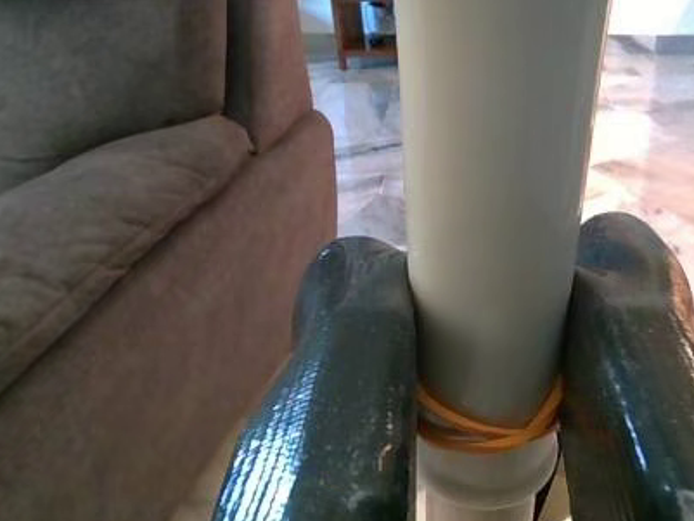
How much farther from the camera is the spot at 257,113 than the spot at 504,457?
about 935mm
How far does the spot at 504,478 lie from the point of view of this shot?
about 96mm
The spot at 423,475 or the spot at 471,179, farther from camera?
the spot at 423,475
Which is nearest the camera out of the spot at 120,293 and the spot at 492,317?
the spot at 492,317
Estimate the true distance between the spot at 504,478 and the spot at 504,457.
about 5mm
